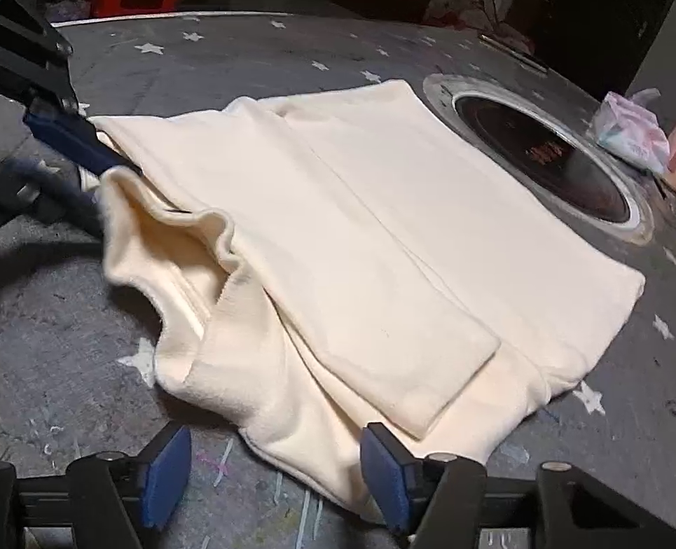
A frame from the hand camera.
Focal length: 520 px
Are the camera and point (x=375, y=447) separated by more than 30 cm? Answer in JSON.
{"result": false}
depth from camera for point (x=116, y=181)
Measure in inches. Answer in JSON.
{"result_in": 7.1}
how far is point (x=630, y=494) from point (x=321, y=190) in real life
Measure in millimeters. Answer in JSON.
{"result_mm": 231}
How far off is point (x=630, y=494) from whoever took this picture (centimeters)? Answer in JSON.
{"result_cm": 22.3}
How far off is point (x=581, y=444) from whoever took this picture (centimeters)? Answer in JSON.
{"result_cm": 23.6}
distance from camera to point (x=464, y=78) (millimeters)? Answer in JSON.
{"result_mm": 645}
